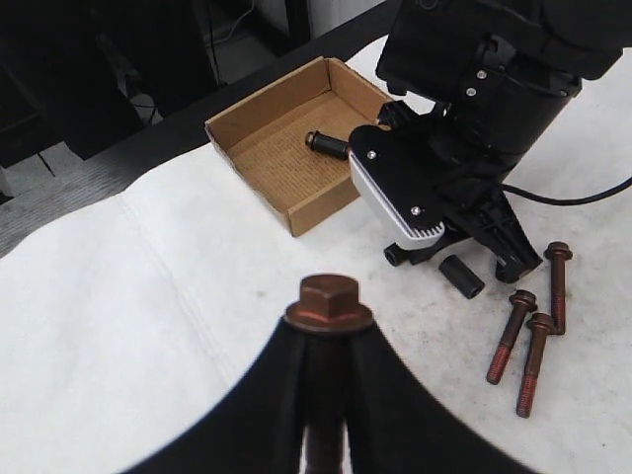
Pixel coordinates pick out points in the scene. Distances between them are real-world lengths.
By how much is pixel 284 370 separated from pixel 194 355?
1.052 ft

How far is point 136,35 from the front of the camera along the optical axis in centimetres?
82.9

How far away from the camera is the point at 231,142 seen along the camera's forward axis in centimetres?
51.4

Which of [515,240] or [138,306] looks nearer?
[515,240]

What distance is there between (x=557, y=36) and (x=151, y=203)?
0.383m

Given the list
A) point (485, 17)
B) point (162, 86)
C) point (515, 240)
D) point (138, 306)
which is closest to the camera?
point (485, 17)

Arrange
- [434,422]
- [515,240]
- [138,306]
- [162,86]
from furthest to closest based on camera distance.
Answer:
[162,86] > [138,306] > [515,240] > [434,422]

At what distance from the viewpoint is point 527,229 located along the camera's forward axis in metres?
0.414

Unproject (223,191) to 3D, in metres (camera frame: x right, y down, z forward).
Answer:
(-0.093, -0.025, 0.484)

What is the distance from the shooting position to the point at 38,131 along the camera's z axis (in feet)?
5.071

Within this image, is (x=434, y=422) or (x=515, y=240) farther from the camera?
(x=515, y=240)

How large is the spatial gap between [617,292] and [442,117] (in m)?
0.202

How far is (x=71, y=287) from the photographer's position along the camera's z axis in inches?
17.25

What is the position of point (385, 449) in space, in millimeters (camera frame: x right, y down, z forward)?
(9, 32, 67)

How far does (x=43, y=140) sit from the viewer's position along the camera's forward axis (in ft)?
5.161

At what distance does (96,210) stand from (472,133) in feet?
1.223

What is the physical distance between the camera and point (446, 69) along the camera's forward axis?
10.56 inches

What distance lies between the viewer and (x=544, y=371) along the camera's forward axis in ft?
1.129

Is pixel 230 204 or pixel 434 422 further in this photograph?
pixel 230 204

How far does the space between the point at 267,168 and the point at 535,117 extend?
0.928 ft

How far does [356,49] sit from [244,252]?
1.000 feet

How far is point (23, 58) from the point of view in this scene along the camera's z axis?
2.496ft

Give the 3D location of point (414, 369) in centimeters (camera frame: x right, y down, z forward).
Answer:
(7.1, 11.2, 35.6)
